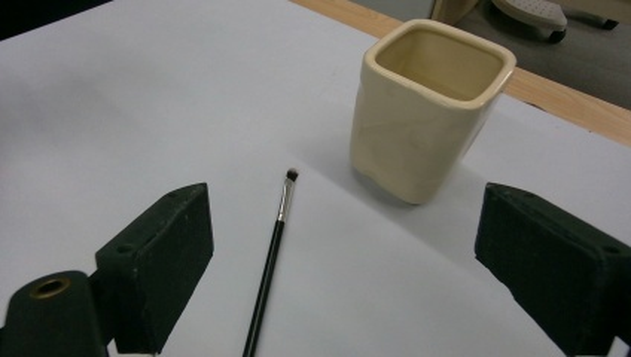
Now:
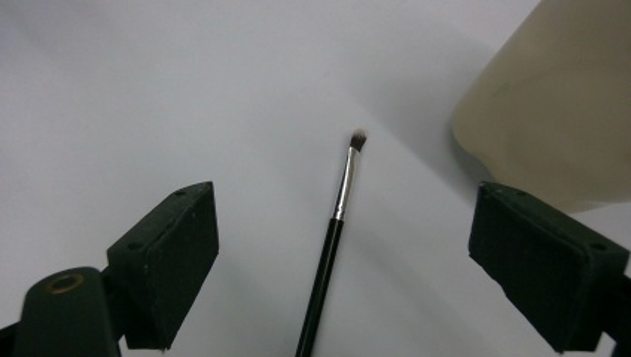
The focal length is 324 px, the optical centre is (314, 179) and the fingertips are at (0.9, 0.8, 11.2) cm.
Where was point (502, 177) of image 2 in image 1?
[382, 184]
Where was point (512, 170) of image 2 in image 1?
[386, 177]
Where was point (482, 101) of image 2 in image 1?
[356, 137]
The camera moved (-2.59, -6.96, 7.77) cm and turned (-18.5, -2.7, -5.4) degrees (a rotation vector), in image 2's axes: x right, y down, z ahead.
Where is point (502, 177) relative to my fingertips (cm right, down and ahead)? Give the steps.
Match in image 1: (382, 184)
Lens distortion: small
Without the rotation = (382, 184) rotated by (18.5, 2.7, 5.4) degrees = (406, 83)
Parallax in x = 406 − 502 = -96 px
Pixels from centre = 406 − 314 = 92 px
Depth = (focal length × move right − pixels from centre × move ahead) / parallax = (324 × (-2.59) − 92 × 7.77) / (-96) = (-839.16 − 714.84) / (-96) = -1554 / (-96) = 16.2 cm
Right of the camera = (x − centre x) × depth / focal length = (502 − 314) × 16.2 / 324 = 9.4 cm
Down from the camera = (y − centre y) × depth / focal length = (177 − 179) × 16.2 / 324 = -0.1 cm
From the fingertips = (right, down, depth) − fingertips = (9.4, -0.1, 16.2) − (0.9, 0.8, 11.2) = (8.5, -0.9, 5.0) cm
Would the fingertips close on that exact spot? no
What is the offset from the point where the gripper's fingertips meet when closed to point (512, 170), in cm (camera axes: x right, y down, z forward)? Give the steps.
Match in image 1: (386, 177)
Lens distortion: small
Without the rotation = (386, 177) rotated by (18.5, 2.7, 5.4) degrees = (412, 76)
Parallax in x = 412 − 512 = -100 px
Pixels from centre = 412 − 314 = 98 px
Depth = (focal length × move right − pixels from centre × move ahead) / parallax = (324 × (-2.59) − 98 × 7.77) / (-100) = (-839.16 − 761.46) / (-100) = -1600.62 / (-100) = 16.0 cm
Right of the camera = (x − centre x) × depth / focal length = (512 − 314) × 16.0 / 324 = 9.8 cm
Down from the camera = (y − centre y) × depth / focal length = (170 − 179) × 16.0 / 324 = -0.4 cm
From the fingertips = (right, down, depth) − fingertips = (9.8, -0.4, 16.0) − (0.9, 0.8, 11.2) = (8.9, -1.2, 4.8) cm
Would the fingertips close on that exact spot? no
